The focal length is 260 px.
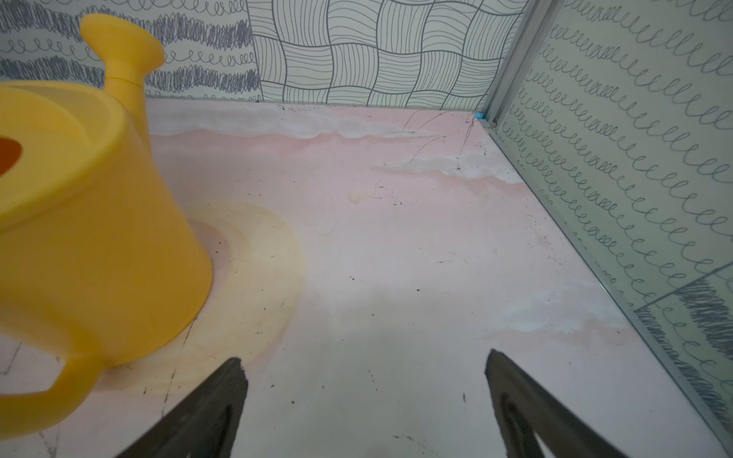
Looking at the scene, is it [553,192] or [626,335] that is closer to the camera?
[626,335]

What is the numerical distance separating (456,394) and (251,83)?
1.423 ft

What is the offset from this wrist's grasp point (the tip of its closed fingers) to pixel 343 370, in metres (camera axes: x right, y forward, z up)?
(-0.014, 0.075, -0.040)

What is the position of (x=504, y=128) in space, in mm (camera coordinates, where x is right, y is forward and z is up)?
(256, 463, 161)

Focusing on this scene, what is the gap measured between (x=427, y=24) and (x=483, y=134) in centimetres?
16.7

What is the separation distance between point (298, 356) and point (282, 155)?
0.21 meters

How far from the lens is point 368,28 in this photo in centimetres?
35.6

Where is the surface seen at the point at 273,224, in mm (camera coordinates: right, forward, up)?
(-83, 237, 0)

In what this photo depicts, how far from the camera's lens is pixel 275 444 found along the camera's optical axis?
14.4cm

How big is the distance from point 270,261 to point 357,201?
104 millimetres

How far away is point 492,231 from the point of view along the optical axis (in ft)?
0.87

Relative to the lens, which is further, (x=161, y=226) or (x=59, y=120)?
(x=161, y=226)

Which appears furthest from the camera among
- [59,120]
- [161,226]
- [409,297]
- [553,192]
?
[553,192]

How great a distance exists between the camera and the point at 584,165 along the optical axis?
0.33 m

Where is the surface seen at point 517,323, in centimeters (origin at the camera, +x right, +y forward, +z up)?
(12.4, 20.5, -7.5)

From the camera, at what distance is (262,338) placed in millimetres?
177

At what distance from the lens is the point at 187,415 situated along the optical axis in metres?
0.07

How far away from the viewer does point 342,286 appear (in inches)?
8.17

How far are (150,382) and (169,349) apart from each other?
0.059ft

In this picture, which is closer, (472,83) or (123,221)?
(123,221)

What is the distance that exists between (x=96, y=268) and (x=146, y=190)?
0.04 metres

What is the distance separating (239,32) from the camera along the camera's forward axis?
0.34m

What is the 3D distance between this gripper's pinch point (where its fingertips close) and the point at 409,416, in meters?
0.09

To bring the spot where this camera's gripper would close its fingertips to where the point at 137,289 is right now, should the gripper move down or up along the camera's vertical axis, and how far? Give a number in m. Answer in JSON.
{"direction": "up", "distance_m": 0.019}

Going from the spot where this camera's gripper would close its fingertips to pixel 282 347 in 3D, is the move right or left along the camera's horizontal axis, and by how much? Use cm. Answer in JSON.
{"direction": "left", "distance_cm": 5.6}

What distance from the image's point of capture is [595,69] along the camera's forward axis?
30.8 centimetres

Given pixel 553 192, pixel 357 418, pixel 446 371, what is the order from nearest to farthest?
pixel 357 418
pixel 446 371
pixel 553 192
